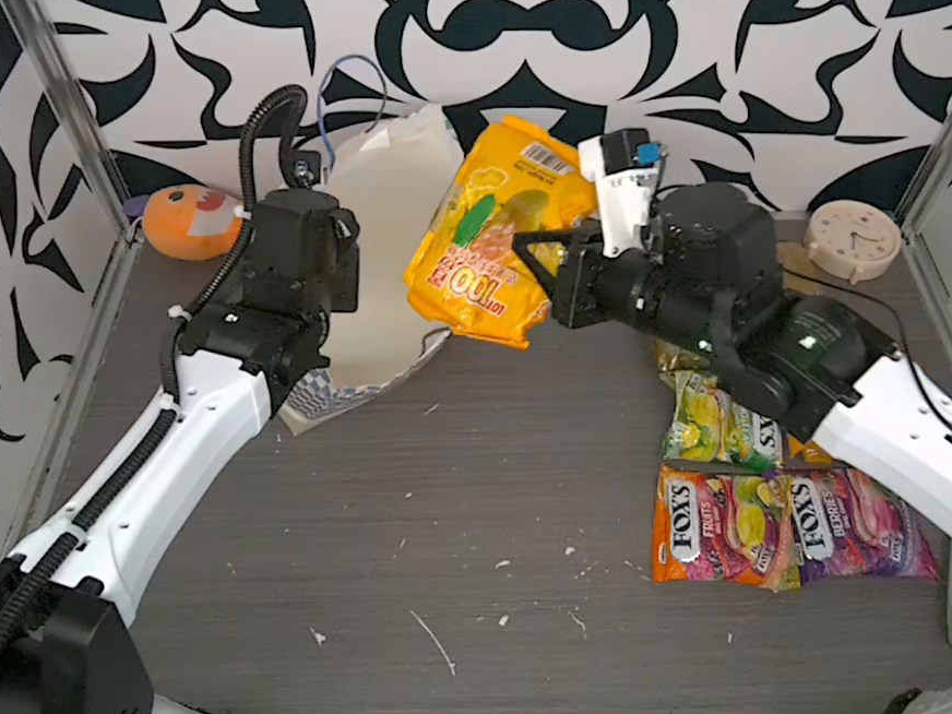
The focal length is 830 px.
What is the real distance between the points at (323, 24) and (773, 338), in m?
0.755
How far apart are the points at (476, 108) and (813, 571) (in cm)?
70.9
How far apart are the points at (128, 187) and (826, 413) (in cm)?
106.8
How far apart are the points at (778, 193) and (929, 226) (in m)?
0.234
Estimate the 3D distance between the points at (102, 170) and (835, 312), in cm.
102.8
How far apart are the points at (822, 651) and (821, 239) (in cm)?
56.8
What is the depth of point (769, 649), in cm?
84.5
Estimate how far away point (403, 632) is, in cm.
85.8
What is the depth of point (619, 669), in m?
0.840
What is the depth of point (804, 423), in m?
0.513
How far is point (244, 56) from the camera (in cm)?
106.3
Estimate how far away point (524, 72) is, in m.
1.099
